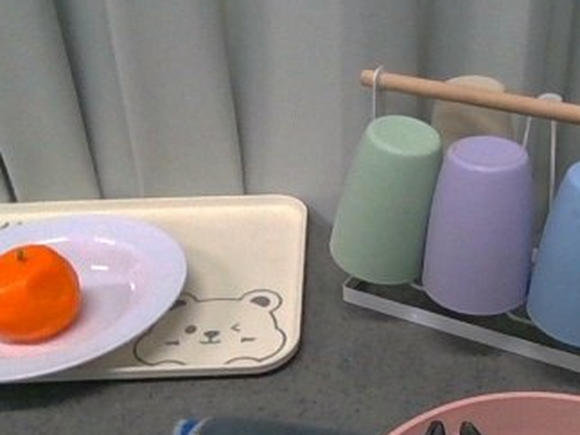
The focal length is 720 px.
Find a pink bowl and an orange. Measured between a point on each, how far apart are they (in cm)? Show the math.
Pink bowl: pixel (555, 432), depth ≈ 36.6 cm
Orange: pixel (24, 290), depth ≈ 52.8 cm
Offset in the image plane ≈ 36.0 cm
Depth offset = 52.8 - 36.6 = 16.2 cm
Distance = √(offset in the image plane² + depth offset²) = √(36.0² + 16.2²) = 39.5 cm
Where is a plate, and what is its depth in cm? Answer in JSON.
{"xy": [128, 263], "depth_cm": 62.8}
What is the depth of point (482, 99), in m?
0.54
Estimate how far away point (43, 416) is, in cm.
49.9
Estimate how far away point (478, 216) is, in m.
0.47
